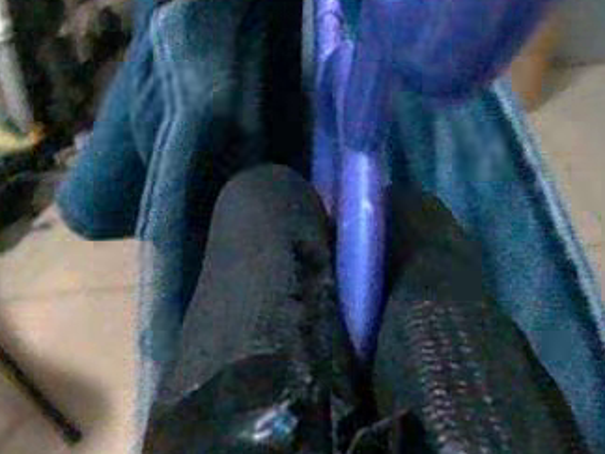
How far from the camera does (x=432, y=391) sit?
0.06 metres

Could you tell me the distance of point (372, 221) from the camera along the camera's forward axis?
0.08m

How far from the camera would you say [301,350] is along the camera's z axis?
63 mm

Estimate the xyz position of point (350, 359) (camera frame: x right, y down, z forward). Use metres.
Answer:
(0.004, 0.011, 0.066)

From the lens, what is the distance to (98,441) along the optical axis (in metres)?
0.98

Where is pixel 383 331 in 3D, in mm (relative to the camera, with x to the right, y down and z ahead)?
(7, 9, 69)

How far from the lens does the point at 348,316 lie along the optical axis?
70 mm

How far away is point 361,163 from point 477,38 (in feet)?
0.07

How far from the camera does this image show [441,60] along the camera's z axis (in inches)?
2.39

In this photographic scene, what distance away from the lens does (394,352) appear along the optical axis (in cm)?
6.6

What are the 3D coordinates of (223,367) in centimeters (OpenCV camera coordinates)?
(-0.7, 1.1, 6.2)

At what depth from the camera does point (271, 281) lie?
6.9cm

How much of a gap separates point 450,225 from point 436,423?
0.03 metres

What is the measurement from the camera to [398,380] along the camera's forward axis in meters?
0.06
